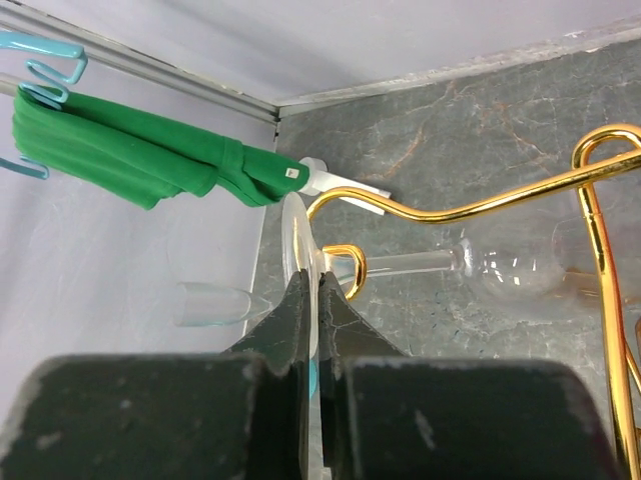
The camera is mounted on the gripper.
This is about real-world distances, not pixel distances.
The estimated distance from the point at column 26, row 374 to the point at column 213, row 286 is 14.9 in.
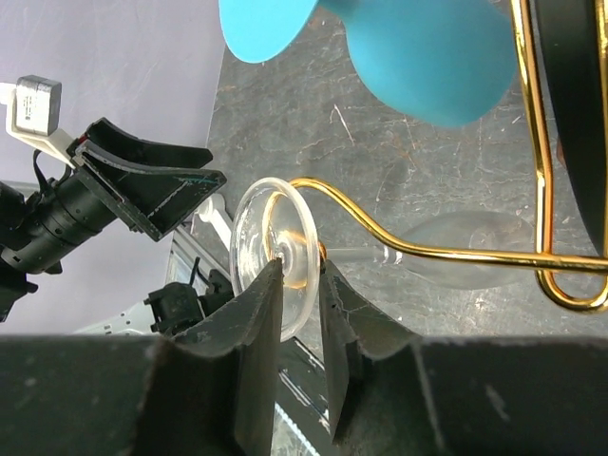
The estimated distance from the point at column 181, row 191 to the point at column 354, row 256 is 9.0 in.
